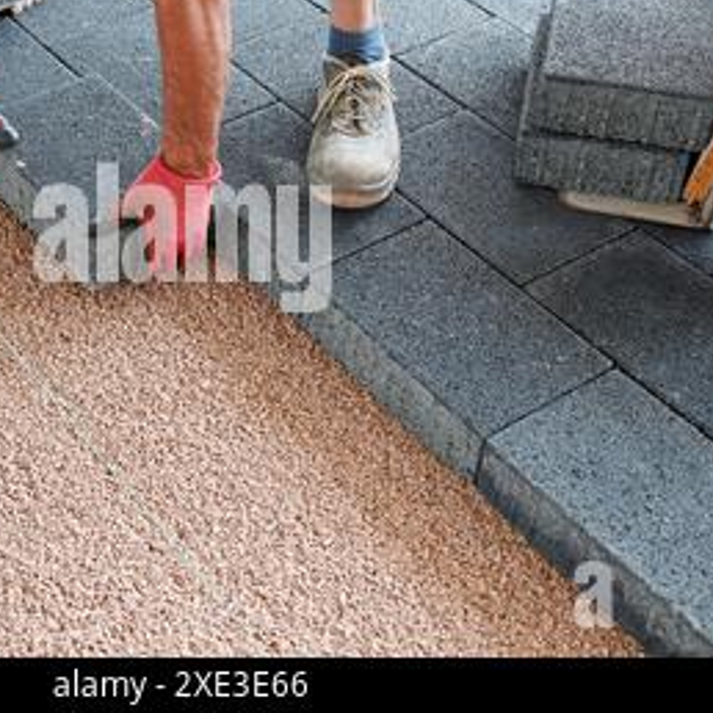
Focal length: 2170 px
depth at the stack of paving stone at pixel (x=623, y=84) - 2.82 meters
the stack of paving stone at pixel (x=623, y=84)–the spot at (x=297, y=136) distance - 0.49 meters
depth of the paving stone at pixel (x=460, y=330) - 2.78 meters
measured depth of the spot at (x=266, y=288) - 2.93 meters
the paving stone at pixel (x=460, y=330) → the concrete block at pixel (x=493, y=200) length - 0.26 meters
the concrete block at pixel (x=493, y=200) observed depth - 2.97 meters
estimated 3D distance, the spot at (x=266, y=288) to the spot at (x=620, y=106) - 0.52 meters
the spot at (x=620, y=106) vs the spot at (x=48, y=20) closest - The spot at (x=620, y=106)
